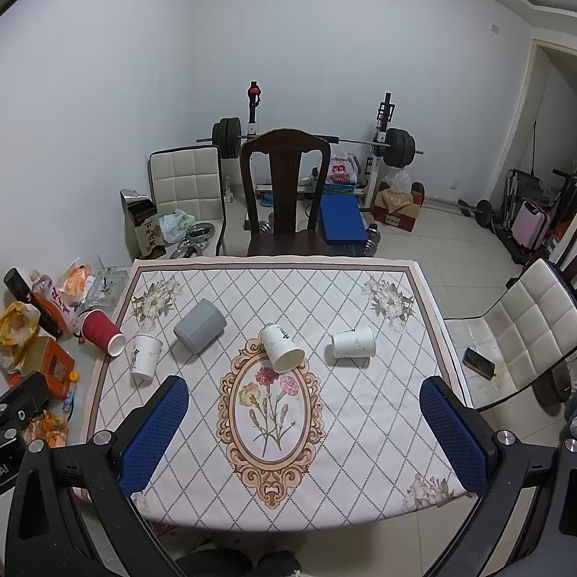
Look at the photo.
Carrying the red cup at x=98, y=329 to the phone means a horizontal move to the right in the frame.
The horizontal direction the white paper cup at x=284, y=355 must move in the image to reach the red cup at x=98, y=329 is left.
If the phone were picked up and set down at the grey cup at x=205, y=323, it would have traveled across the image to the left.
